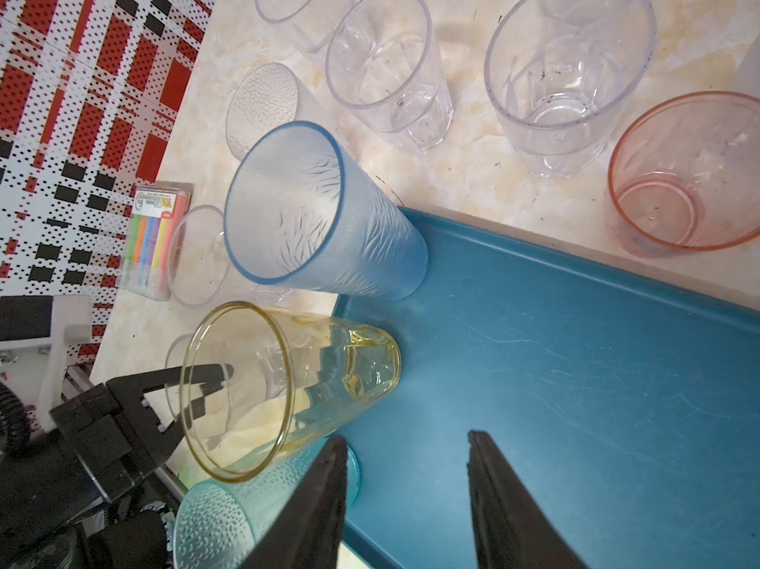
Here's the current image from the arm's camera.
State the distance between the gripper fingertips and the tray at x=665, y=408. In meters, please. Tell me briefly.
0.202 m from the fingertips.
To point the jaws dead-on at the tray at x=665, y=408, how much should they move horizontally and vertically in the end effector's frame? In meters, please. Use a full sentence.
The gripper should go 0.167 m to the right and 0.072 m down.
